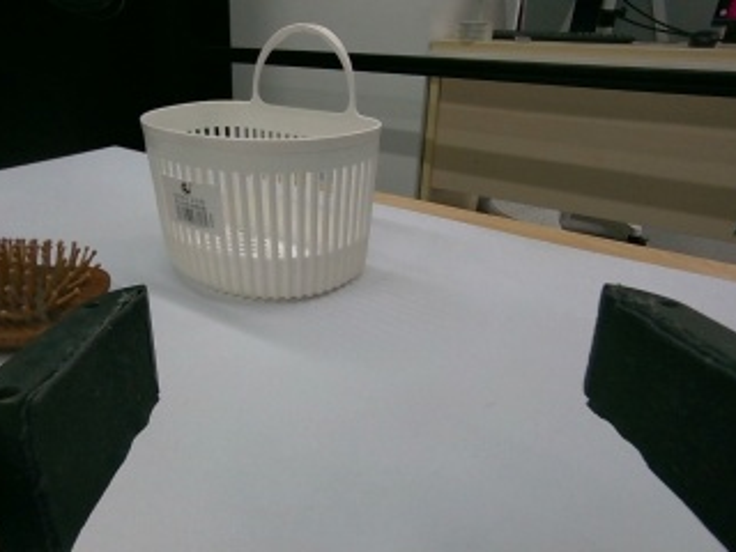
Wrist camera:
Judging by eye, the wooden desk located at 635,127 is 126 centimetres from the camera.
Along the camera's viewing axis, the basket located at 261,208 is 27 centimetres out.
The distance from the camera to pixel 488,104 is 140 centimetres.
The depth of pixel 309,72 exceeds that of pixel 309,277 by 129 centimetres.
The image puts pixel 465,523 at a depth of 18 centimetres.
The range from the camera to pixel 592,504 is 19 centimetres.
